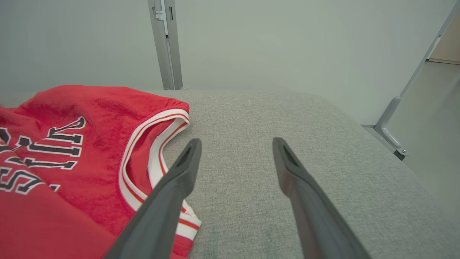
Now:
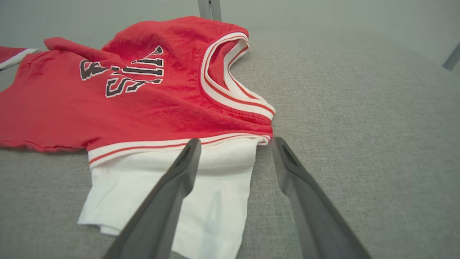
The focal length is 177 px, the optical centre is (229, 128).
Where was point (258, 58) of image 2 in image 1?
[200, 132]
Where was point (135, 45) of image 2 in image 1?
[55, 111]
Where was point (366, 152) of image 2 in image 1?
out of view
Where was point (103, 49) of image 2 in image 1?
[20, 109]
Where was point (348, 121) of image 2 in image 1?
[281, 235]
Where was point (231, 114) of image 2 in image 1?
hidden
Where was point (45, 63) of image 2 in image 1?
out of view
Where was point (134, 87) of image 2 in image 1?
[25, 188]
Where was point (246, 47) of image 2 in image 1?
[185, 123]
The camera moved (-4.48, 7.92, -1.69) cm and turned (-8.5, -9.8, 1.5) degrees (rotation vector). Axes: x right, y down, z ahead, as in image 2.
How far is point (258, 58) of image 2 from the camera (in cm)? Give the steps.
In image 1: (200, 132)
Lens distortion: small
Corrected for the turn = (200, 132) rotated by (8.5, 9.8, -1.5) degrees = (230, 106)
Disparity in y = 106 - 58 = 48 px
Pixels from centre = 106 - 128 = -22 px
Depth = (focal length × move down - pixels from centre × move ahead) / disparity = (177 × 7.92 - (-22) × (-1.69)) / 48 = (1401.84 - 37.18) / 48 = 1364.66 / 48 = 28.4 cm
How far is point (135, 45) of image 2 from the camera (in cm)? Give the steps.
In image 1: (55, 111)
Lens distortion: too large to triangulate
Depth by eye ≈ 28.3 cm
